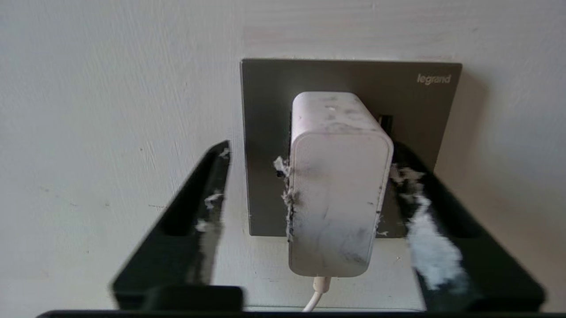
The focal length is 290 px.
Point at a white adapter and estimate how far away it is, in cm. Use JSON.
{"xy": [341, 156], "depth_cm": 8.2}
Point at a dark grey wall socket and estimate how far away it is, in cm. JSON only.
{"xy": [405, 89], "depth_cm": 11.5}
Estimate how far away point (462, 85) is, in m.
0.120
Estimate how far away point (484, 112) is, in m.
0.125
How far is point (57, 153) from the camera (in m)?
0.143
